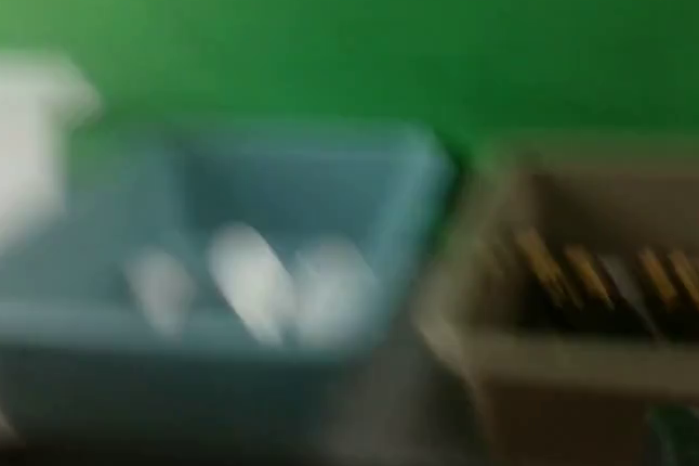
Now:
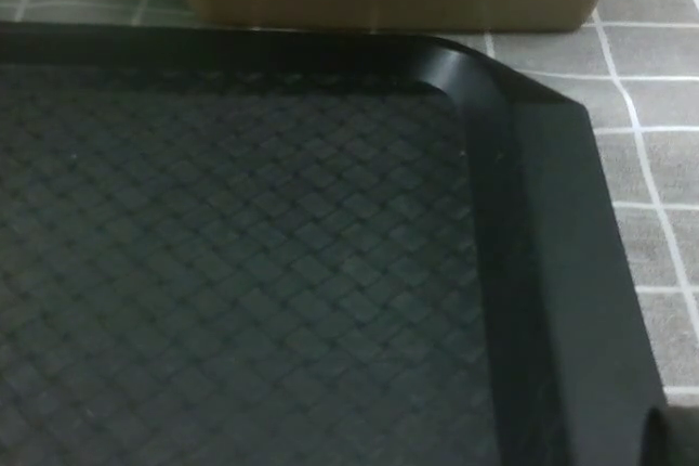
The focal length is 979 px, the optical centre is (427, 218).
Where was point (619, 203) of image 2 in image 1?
out of view
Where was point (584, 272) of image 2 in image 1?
out of view
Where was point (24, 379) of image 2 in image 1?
out of view
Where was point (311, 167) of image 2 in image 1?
out of view
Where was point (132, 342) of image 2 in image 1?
out of view
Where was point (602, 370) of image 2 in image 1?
out of view
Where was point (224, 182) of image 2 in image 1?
out of view
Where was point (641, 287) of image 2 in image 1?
out of view
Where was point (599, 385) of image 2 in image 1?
out of view
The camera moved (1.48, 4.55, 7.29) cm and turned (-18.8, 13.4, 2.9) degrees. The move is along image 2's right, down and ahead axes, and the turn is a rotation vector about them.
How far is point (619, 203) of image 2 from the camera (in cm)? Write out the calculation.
Same point in image 1: out of view, so can't triangulate
Depth by eye ≈ 33.6 cm
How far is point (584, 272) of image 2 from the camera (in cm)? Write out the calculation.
Same point in image 1: out of view, so can't triangulate
Depth by eye ≈ 28.5 cm
